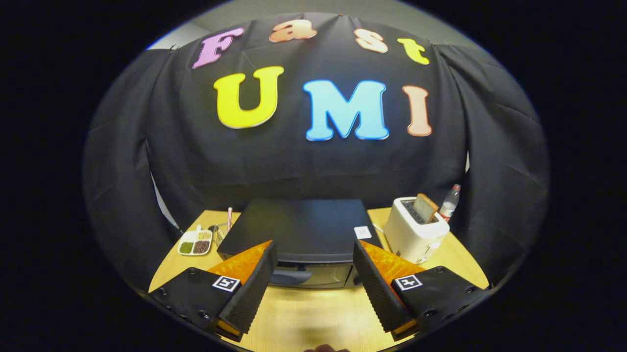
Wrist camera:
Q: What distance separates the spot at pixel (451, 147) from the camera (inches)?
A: About 28.0 inches.
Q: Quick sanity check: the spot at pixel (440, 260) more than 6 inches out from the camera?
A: Yes.
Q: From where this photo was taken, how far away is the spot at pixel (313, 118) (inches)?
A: About 26.6 inches.
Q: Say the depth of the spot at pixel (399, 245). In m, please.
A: About 0.402 metres.
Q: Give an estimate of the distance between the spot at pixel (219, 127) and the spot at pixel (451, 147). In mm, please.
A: About 1316 millimetres.
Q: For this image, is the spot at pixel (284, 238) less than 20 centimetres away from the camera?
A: No.
